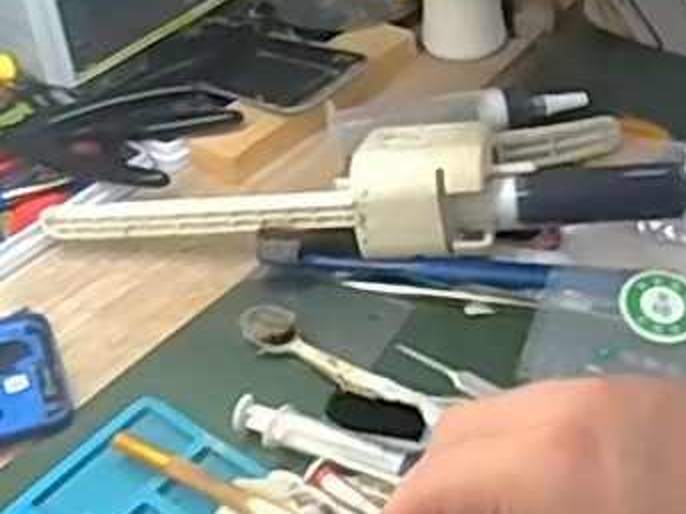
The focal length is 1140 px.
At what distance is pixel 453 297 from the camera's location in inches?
20.17

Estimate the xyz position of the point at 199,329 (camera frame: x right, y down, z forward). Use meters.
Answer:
(-0.064, 0.032, 0.516)

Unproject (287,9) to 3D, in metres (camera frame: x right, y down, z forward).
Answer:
(-0.034, -0.149, 0.672)

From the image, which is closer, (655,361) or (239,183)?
(655,361)

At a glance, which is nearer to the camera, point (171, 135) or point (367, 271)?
point (367, 271)

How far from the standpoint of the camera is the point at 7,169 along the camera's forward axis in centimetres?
59.7

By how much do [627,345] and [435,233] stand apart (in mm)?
95

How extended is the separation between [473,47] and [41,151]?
257mm

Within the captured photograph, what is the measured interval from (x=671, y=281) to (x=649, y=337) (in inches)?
1.17

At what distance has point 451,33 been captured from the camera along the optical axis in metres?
0.66

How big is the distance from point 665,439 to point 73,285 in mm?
329

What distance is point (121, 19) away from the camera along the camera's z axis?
81.0cm

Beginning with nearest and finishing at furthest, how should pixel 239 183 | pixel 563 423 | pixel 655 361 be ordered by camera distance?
1. pixel 563 423
2. pixel 655 361
3. pixel 239 183

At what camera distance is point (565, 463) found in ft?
0.98

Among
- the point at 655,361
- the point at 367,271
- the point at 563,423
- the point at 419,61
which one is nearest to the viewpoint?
the point at 563,423

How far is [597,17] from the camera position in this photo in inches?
26.64

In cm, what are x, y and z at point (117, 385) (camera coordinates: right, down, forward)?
(-9.6, 5.4, 49.2)

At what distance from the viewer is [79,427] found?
0.47 metres

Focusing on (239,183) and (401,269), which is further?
(239,183)

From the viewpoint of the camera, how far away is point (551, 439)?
30.3 centimetres

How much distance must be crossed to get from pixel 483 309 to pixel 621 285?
0.200 feet

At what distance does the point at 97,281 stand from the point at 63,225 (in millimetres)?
32

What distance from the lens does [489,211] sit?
500 millimetres
